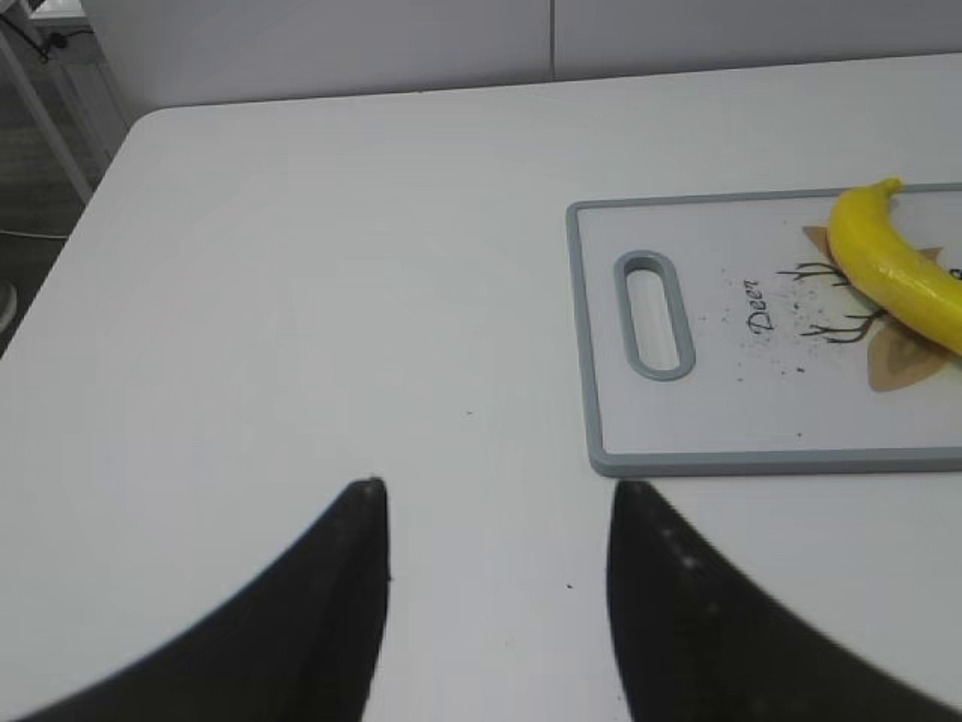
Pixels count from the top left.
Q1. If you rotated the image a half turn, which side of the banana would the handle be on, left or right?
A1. right

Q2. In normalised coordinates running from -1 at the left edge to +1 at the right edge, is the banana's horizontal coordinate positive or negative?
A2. positive

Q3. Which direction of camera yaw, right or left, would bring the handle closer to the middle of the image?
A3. right

